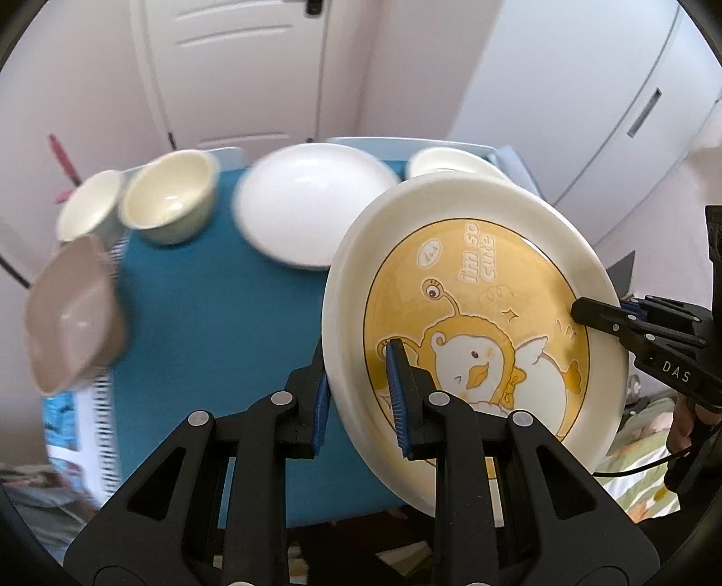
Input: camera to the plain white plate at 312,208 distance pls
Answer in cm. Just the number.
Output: 31
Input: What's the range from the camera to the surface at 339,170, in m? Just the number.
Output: 0.34
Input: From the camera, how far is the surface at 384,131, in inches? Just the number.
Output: 40
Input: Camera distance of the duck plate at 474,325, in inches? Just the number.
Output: 6
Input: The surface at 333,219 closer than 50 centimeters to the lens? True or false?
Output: True.
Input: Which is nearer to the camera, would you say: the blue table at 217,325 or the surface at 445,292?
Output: surface at 445,292
